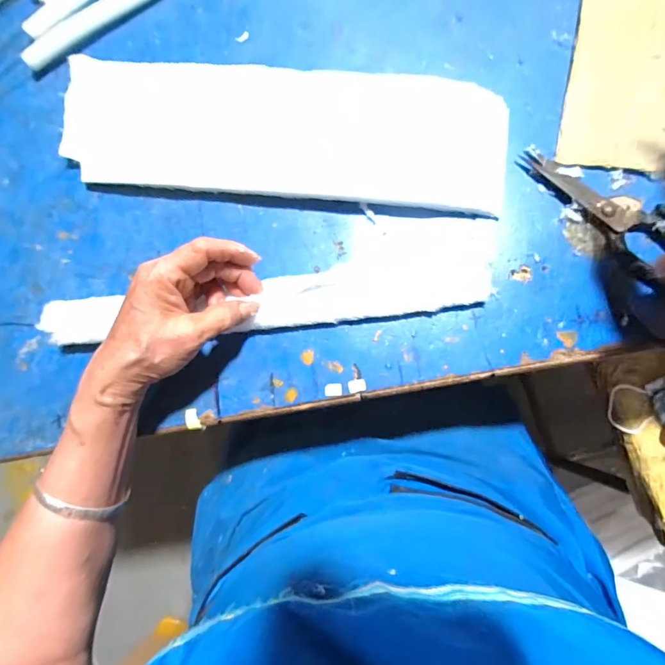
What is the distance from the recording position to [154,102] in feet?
1.120

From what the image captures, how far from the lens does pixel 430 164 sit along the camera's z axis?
325 mm

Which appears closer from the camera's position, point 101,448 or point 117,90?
point 101,448

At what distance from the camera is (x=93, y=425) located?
0.260 m

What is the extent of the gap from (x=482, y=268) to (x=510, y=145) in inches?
4.01

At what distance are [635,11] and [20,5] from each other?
539 millimetres

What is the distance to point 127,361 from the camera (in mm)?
252

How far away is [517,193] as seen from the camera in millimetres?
316

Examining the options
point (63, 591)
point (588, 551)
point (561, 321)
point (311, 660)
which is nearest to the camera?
point (311, 660)

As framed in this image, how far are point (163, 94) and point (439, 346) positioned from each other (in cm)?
31.4

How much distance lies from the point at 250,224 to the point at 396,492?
0.831 ft

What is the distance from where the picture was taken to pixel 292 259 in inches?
13.07

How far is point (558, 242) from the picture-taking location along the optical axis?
1.017 feet

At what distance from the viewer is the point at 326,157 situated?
0.331 meters

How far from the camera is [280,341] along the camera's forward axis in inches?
12.71

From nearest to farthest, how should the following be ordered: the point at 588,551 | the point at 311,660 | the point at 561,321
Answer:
the point at 311,660
the point at 561,321
the point at 588,551

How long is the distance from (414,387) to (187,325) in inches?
6.73

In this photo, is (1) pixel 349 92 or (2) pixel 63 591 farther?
(1) pixel 349 92

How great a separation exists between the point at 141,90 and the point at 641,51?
0.409 meters

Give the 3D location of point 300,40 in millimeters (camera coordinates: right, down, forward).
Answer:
(-28, -253, 348)

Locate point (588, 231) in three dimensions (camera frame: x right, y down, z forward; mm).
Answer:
(196, -77, 307)

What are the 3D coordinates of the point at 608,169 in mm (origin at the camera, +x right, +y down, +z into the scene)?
(213, -126, 310)

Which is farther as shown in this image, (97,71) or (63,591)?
(97,71)
